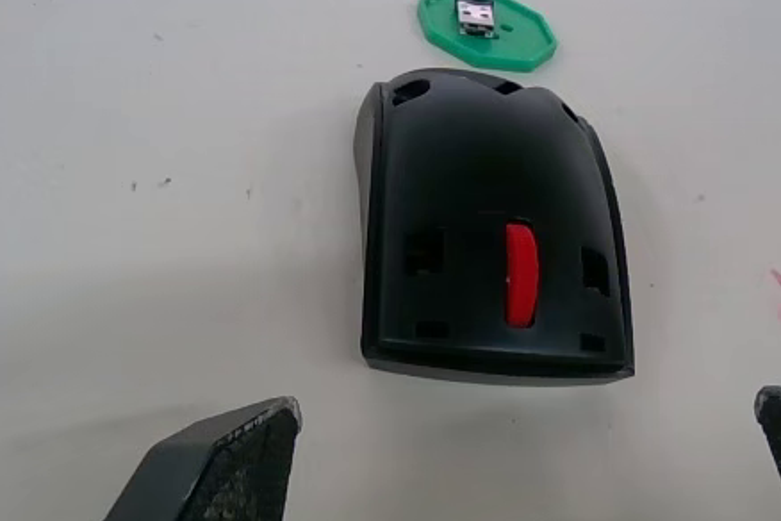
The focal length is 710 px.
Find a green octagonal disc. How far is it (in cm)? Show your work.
Position in the image: (525, 43)
Opposite edges: (419, 19), (555, 39)
Size in pixels = sqrt((555 - 419)**2 + (39 - 19)**2) = 137 px
Physical size ~ 4.5 cm
Distance = focal length * physical size / size in pixels = 710 * 4.5 / 137 = 23.3 cm
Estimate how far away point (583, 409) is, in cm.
14.3
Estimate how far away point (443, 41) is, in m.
0.208
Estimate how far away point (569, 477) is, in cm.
13.2
